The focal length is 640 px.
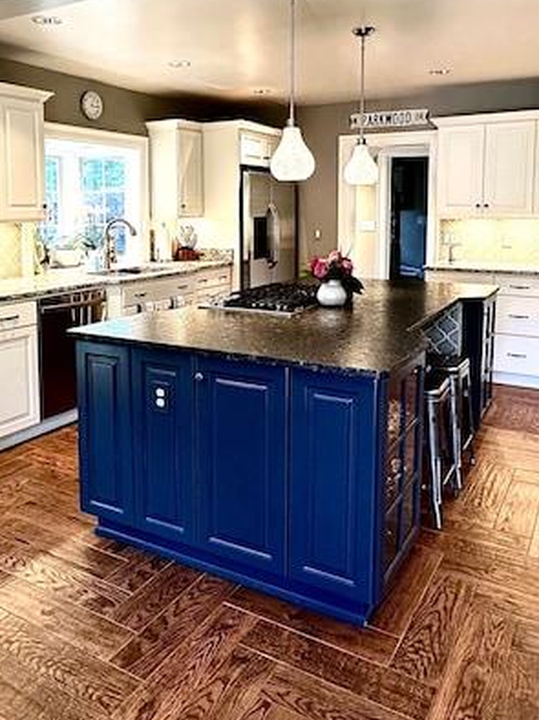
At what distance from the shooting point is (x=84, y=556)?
281 centimetres

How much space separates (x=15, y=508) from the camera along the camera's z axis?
3.19 meters

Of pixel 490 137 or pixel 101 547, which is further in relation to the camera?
pixel 490 137

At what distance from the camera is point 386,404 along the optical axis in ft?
7.47

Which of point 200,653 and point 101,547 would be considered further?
point 101,547

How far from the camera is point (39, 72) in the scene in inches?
178

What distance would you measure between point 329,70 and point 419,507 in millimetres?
3556

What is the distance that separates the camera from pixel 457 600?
265 centimetres

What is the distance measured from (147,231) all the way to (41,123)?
190 cm

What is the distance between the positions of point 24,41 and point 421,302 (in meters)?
3.03

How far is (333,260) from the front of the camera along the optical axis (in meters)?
3.61

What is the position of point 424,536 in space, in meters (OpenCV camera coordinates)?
(0.69, 0.76, 3.13)

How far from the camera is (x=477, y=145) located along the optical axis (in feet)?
18.7

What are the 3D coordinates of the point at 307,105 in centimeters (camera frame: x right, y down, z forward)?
(41, -287, 681)

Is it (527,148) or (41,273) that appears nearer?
(41,273)

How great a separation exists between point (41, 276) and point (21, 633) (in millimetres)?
2889

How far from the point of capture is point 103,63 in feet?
14.7

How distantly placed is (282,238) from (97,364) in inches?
177

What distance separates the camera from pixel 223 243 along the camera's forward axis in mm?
6331

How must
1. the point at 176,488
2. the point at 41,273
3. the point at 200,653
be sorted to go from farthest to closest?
the point at 41,273 → the point at 176,488 → the point at 200,653

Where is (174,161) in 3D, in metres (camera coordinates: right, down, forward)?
(-0.91, -1.91, 5.76)

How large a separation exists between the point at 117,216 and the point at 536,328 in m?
3.73

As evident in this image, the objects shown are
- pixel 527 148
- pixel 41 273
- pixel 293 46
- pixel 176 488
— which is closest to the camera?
pixel 176 488
